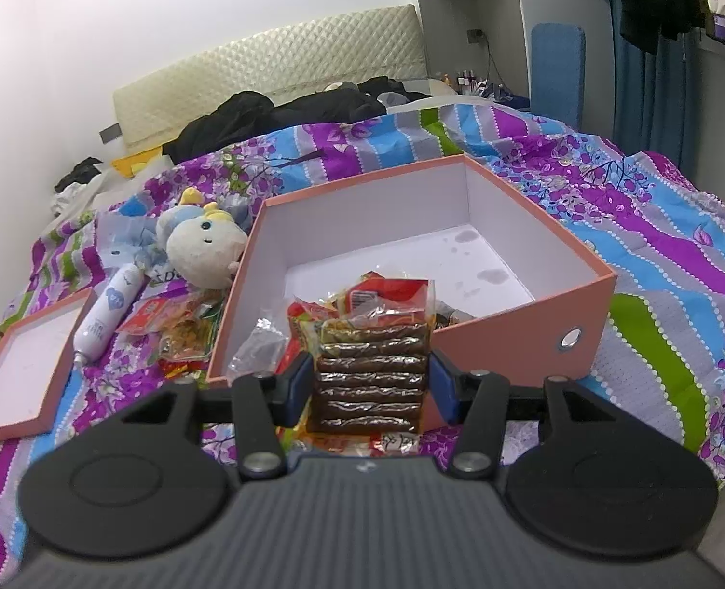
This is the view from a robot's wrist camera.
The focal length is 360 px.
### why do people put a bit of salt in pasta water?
It seasons the pasta while it cooks.

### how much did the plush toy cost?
Can't tell from the photo.

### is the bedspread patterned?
Yes, it's patterned.

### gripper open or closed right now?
It's closed on a clear packet, with the jaws held apart by it.

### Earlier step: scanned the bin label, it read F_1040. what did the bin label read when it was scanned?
The bin label read F_1040.

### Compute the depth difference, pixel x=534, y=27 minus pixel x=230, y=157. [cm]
56.0 cm

